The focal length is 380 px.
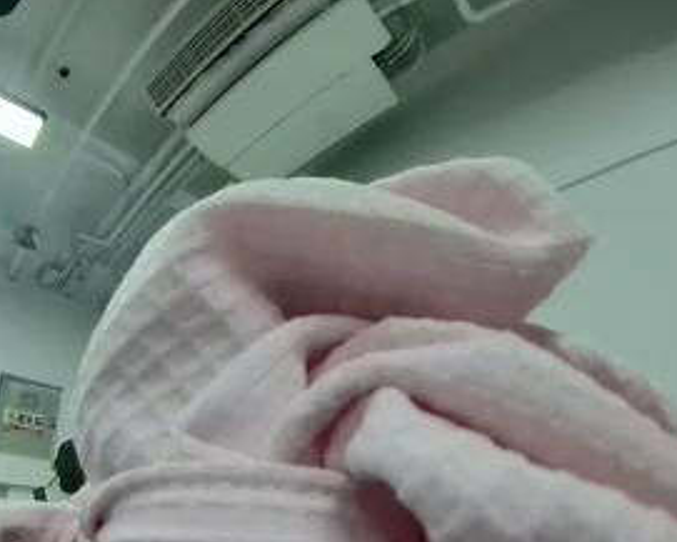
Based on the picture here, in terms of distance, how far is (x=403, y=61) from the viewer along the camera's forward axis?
6.269 ft

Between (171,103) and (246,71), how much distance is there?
1.214 ft

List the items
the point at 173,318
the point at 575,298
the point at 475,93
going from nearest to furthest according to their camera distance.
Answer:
the point at 173,318 < the point at 575,298 < the point at 475,93

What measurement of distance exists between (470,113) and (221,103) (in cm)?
113.9

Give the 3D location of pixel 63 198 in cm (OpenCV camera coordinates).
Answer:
(-185.2, -61.9, 229.6)

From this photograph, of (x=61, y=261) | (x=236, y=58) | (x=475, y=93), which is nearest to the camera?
(x=236, y=58)

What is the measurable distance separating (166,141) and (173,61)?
0.559 m

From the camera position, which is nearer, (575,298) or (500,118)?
(575,298)

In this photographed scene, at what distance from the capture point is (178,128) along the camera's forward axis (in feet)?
6.596

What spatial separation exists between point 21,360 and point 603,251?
333.8cm

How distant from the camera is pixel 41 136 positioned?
6.496ft

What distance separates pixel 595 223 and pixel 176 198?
227.6 cm

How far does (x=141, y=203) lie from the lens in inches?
90.68

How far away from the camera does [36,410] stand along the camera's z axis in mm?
2036

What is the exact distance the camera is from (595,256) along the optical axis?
1.180 m

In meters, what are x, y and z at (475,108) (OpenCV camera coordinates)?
(0.650, -0.784, 1.835)

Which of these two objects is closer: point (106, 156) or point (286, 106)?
point (286, 106)

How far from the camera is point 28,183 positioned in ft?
7.056

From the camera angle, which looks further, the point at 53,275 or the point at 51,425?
the point at 53,275

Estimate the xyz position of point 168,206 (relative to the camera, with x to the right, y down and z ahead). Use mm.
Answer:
(-1121, -484, 2470)

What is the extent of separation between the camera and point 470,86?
1932mm

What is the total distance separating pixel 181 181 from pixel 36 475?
224.2 cm

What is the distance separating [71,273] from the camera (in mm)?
2584
